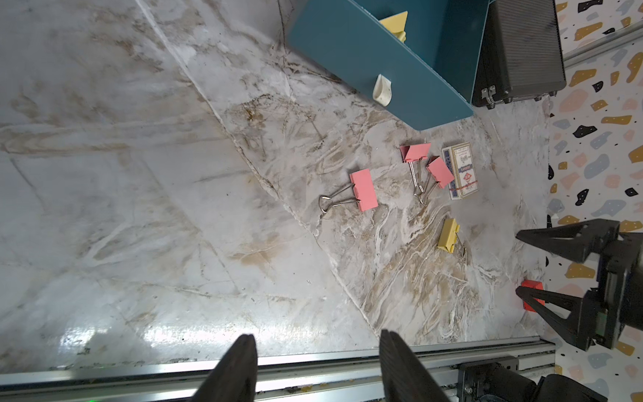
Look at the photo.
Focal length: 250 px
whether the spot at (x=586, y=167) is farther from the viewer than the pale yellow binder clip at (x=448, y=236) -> Yes
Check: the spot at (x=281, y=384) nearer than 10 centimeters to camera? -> No
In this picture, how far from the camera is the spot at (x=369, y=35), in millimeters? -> 196 millimeters
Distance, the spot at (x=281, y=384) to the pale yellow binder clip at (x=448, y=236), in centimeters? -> 31.9 centimeters
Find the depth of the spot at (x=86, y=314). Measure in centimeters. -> 20.0 centimeters
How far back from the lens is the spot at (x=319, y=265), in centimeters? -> 30.8 centimeters
